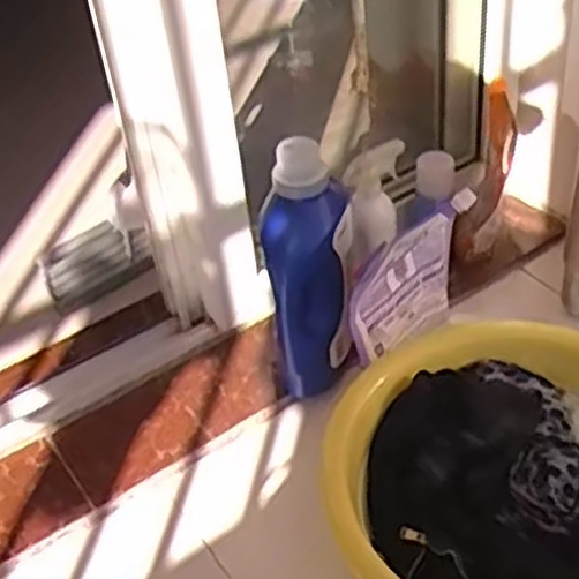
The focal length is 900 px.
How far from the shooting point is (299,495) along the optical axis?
1055mm

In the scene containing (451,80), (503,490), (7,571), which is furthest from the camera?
(451,80)

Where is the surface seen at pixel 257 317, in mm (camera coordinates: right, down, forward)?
(-42, 38, 1207)

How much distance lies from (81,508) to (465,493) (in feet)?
1.457

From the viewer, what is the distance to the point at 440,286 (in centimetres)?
112.4

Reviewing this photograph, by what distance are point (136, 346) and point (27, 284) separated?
0.727ft

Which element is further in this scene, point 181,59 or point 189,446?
point 189,446

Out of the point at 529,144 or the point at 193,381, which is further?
the point at 529,144

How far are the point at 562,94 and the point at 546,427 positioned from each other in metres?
0.533

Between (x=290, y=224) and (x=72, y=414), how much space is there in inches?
15.39

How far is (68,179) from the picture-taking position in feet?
4.837

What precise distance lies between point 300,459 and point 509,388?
0.897ft

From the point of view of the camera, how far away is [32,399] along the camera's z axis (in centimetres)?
114.3

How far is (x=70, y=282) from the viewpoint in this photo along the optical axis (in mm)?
1228

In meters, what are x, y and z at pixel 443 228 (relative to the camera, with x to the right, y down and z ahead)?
(0.181, -0.071, 1.053)

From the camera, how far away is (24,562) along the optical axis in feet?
3.294

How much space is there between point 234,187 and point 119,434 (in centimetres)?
33.6

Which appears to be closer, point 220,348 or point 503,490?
point 503,490

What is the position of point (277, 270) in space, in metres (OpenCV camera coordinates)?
(-0.013, -0.021, 1.004)

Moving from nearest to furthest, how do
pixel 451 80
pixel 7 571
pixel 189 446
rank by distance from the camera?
1. pixel 7 571
2. pixel 189 446
3. pixel 451 80

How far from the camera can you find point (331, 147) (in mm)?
1551

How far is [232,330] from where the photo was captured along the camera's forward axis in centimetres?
120.0

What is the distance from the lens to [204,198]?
105.4cm
